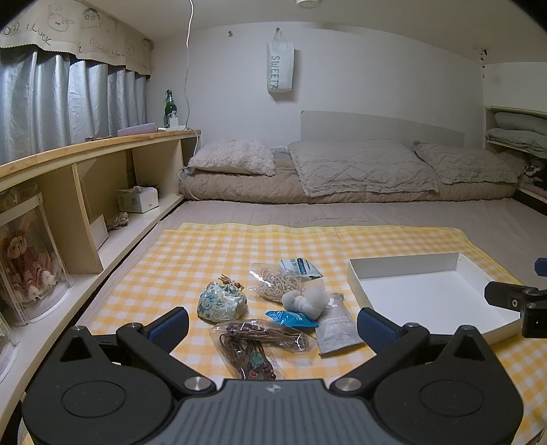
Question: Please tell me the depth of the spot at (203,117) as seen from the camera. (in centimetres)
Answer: ~126.3 centimetres

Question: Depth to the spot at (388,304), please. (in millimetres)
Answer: ~481 millimetres

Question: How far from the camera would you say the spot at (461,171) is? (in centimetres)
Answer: ~104.1 centimetres

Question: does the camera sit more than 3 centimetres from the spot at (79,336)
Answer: yes

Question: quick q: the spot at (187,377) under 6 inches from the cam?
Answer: yes

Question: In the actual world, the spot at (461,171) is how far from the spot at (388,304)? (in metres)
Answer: ~1.090 metres

